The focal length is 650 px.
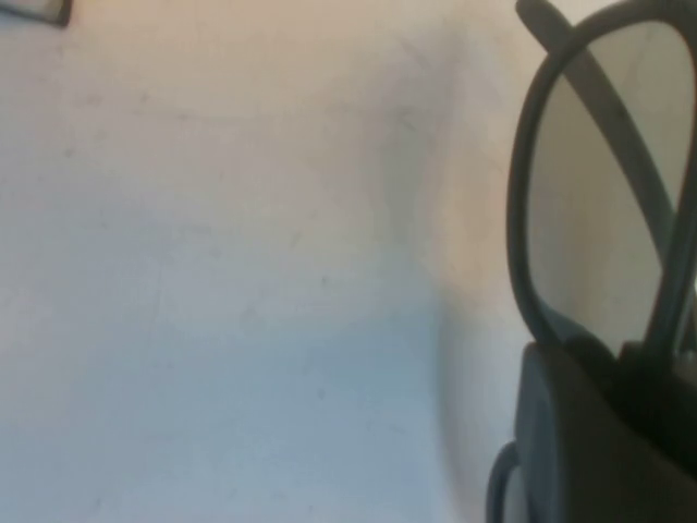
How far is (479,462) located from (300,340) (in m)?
0.056

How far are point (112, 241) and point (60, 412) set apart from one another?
51 mm

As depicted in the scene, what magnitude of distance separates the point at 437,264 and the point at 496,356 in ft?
0.091

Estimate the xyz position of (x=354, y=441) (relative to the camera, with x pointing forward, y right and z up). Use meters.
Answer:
(0.173, 0.004, -0.046)

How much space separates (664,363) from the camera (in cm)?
10.6

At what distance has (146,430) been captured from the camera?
179mm

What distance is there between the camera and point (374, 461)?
0.173m

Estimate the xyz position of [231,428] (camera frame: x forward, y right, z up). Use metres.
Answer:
(0.176, -0.029, -0.043)

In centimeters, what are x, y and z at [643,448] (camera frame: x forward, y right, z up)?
(8.0, 3.7, -2.2)

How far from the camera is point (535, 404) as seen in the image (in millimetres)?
106

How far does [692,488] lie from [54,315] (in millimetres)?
155

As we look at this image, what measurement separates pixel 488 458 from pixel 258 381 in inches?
2.46

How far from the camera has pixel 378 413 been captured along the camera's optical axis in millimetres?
171

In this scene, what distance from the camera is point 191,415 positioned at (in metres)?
0.176

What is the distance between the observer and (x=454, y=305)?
163mm

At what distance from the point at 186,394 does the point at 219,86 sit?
0.264ft

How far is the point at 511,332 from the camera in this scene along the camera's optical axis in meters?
0.162

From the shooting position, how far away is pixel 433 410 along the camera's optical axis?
0.554 ft
